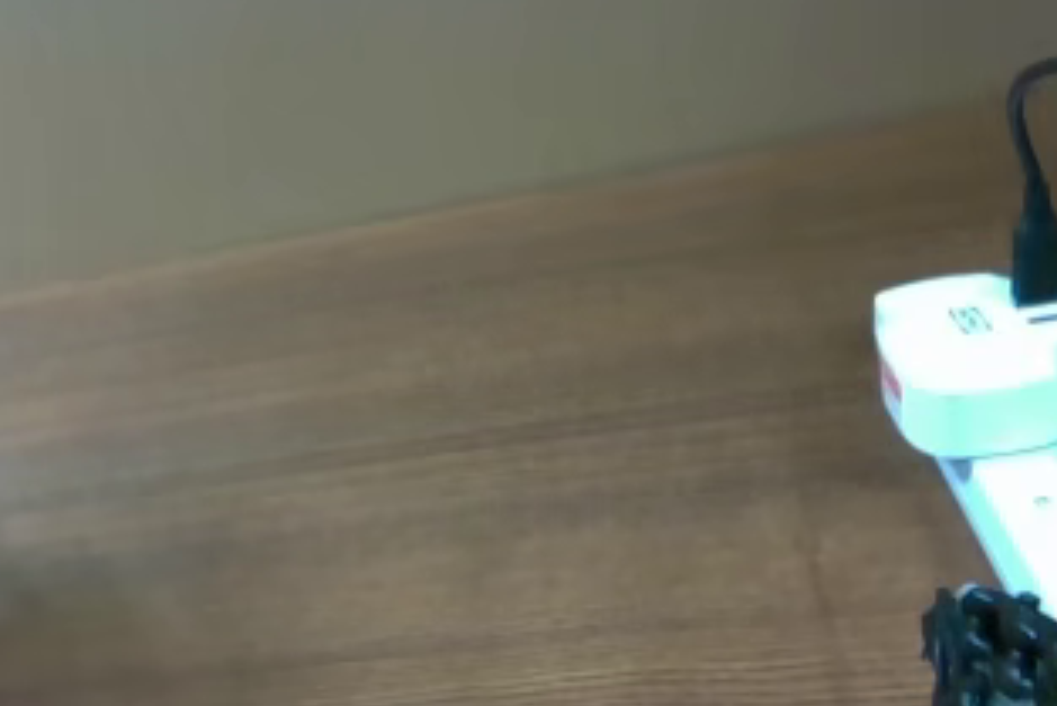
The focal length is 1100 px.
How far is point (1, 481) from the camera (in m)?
0.486
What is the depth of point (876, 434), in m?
0.379
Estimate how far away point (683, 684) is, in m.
0.307
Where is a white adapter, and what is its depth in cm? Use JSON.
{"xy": [1008, 376], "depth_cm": 31.1}
